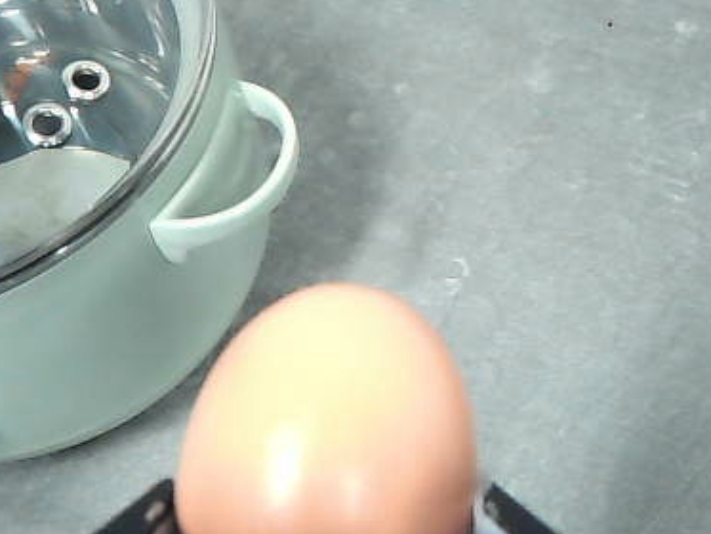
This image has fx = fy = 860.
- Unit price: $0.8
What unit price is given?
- $0.8
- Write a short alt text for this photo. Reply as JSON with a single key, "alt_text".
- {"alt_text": "A brown egg held in a gripper near a pale green pot on a grey surface"}
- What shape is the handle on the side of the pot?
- A curved loop
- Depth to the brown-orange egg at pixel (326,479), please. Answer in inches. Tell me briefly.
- Approximately 4.0 inches.
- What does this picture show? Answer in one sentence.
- A gripper holds a brown egg in front of a pale green pot with a shiny metal interior, on a grey surface.
